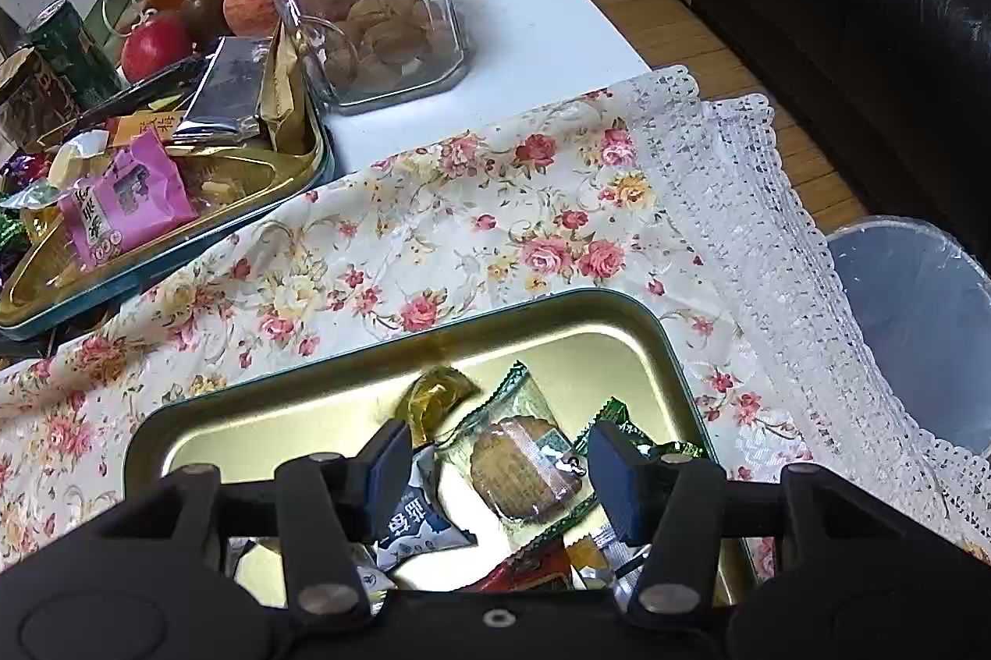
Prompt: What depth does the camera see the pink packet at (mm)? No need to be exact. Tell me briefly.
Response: About 334 mm.

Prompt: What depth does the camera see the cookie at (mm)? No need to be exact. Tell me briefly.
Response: About 259 mm.

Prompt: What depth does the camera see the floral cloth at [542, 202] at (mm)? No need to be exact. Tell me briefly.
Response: About 362 mm.

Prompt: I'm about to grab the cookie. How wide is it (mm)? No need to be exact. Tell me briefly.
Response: It's about 48 mm across.

